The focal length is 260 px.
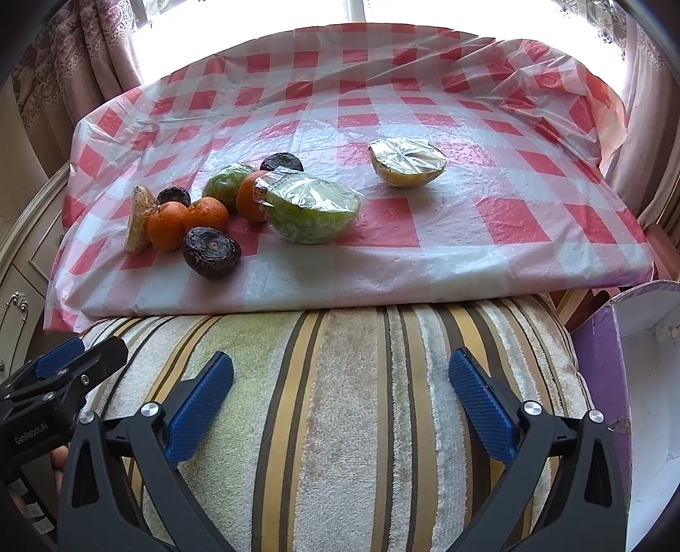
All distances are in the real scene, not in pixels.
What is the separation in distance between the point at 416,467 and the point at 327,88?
0.603 metres

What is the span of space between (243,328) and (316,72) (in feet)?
1.855

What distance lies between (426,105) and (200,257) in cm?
41.3

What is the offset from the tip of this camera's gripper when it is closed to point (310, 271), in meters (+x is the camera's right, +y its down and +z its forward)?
(-0.021, -0.043, 0.034)

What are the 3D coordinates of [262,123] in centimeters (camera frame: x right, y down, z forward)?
(-13.2, -26.0, 36.0)

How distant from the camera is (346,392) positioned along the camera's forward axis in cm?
10.6

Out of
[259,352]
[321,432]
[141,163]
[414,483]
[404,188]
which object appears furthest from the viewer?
[141,163]

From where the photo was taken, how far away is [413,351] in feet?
0.390

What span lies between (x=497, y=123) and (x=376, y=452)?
452mm

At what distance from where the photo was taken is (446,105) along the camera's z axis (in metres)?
0.350

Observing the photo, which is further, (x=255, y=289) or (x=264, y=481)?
(x=255, y=289)

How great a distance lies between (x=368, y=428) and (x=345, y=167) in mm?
221

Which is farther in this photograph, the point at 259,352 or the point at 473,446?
the point at 259,352

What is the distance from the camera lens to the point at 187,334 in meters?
0.137

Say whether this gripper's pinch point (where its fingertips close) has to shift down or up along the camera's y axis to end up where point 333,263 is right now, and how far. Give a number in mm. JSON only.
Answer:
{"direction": "up", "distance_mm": 47}

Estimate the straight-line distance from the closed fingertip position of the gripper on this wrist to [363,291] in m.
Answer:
0.039

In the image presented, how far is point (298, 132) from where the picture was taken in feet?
1.012

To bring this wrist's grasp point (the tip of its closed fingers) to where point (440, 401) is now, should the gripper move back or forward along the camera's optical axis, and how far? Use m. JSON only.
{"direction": "back", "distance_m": 0.033}

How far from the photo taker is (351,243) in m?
0.173

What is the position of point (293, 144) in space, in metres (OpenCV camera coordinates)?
(-0.059, -0.168, 0.284)

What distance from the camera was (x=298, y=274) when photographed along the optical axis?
0.163m

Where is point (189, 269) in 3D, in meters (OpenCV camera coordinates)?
(-0.120, -0.009, 0.181)

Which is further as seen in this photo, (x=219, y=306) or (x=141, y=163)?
(x=141, y=163)

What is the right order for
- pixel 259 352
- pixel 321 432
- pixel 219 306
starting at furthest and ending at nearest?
pixel 219 306
pixel 259 352
pixel 321 432

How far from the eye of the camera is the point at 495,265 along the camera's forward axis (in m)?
0.148

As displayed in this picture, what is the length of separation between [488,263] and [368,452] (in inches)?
5.18

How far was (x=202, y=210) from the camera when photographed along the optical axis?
17.2 cm
